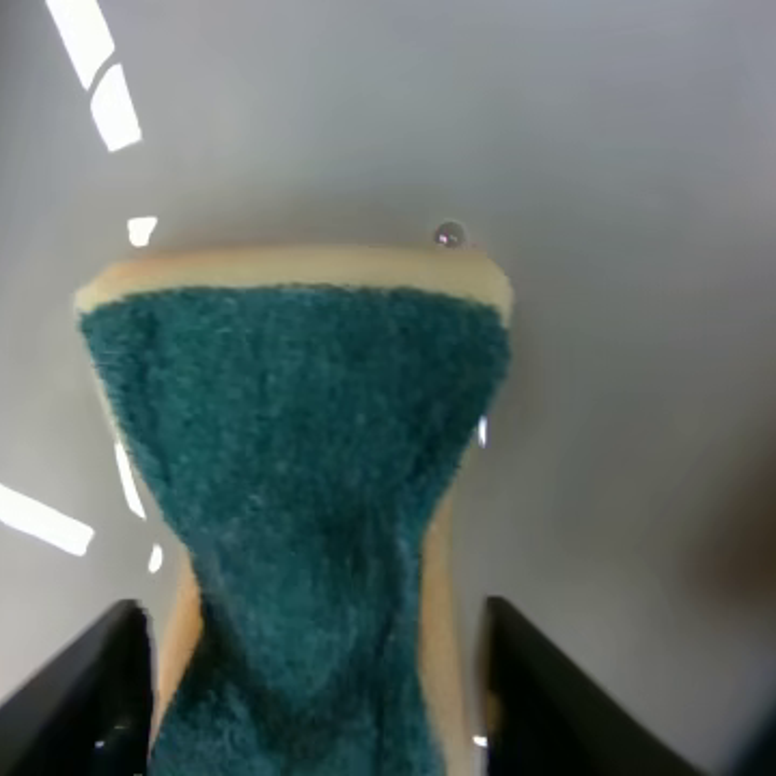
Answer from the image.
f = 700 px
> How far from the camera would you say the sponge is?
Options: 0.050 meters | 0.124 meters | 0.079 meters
0.079 meters
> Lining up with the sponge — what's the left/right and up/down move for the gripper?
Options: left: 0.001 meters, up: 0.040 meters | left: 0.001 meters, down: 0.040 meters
left: 0.001 meters, up: 0.040 meters
